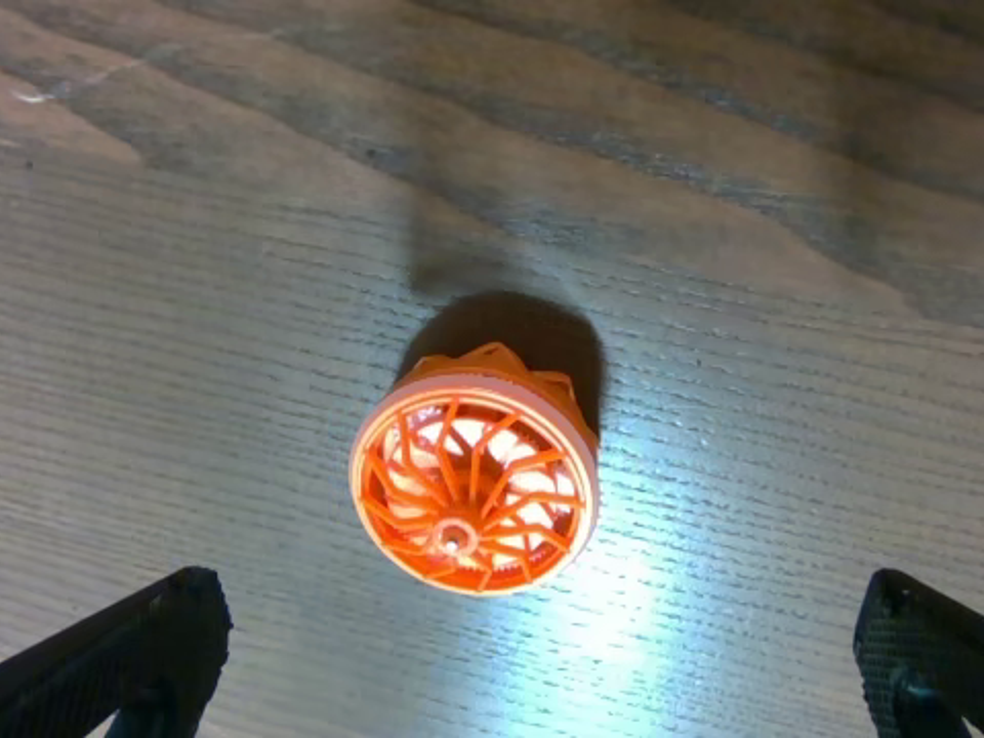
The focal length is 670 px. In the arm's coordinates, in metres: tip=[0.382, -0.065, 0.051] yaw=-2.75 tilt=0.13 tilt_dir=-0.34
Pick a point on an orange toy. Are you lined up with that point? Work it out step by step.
Orange toy: at (476, 441)
Spot straight below the gripper: (542, 480)
Offset right in the image ≈ -0.013 m
Offset up in the image ≈ 0.007 m
Image right, in the arm's axes = (cos(yaw), sin(yaw)) = (cos(-2.75), sin(-2.75)) = (-0.924, -0.382)
Image up, in the arm's axes = (-sin(yaw), cos(yaw)) = (0.382, -0.924)
Move = offset right × image right + offset up × image up = -0.013 × (-0.924, -0.382) + 0.007 × (0.382, -0.924) = (0.015, -0.002) m
New position = tip + move = (0.382, -0.065) + (0.015, -0.002) = (0.397, -0.067) m
Length of the move = √(0.015² + (-0.002)²) = 0.015 m
Lined up (within 0.02 m)? 0.015 < 0.02, so yes
